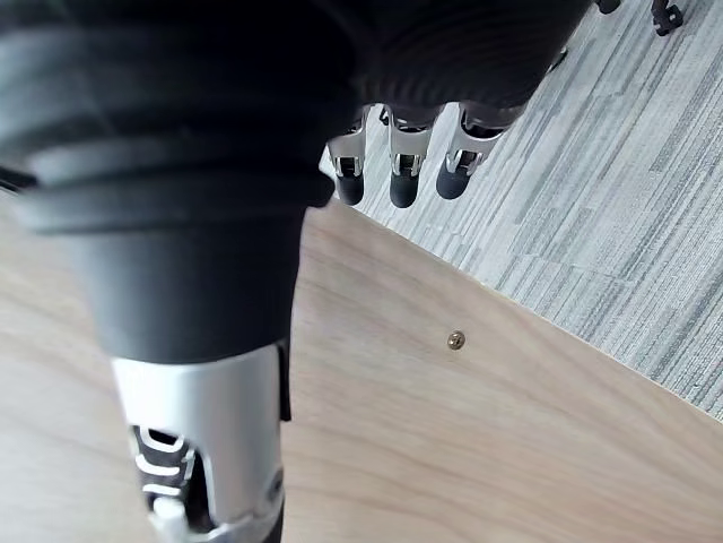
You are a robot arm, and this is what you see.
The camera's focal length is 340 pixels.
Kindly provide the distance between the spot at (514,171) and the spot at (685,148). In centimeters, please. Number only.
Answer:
48.4
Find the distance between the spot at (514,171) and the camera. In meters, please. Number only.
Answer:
1.169
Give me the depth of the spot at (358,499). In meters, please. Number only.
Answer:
0.185
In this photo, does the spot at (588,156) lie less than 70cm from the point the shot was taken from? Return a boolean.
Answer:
False
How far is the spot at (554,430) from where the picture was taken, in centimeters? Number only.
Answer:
23.2
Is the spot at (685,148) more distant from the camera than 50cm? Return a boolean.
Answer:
True
